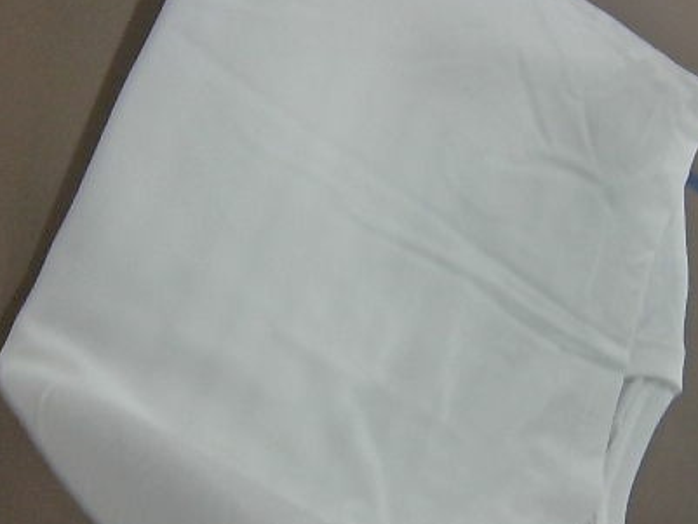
I'm trying to figure out if the spot at pixel (x=599, y=192) or the spot at pixel (x=82, y=521) is closer to the camera. Which? Reply in plain English.
Answer:
The spot at pixel (x=82, y=521), it seems.
At what distance from the camera does the spot at pixel (x=174, y=289) appear? I need it in centimeters. Reply in plain English.
Answer:
Roughly 34.0 cm from the viewpoint.
Checking: how far is the spot at pixel (x=561, y=122) from my camera right now? I need it in centimeters. Reply in plain English.
Answer:
That's 44.5 cm.
what is distance of the spot at pixel (x=141, y=335) to the camera
I need it in centimeters. Reply in plain English.
Answer:
It's 33.2 cm away.
In terms of distance from the camera, does the spot at pixel (x=479, y=486) exceed the spot at pixel (x=190, y=295)?
Answer:
Yes.
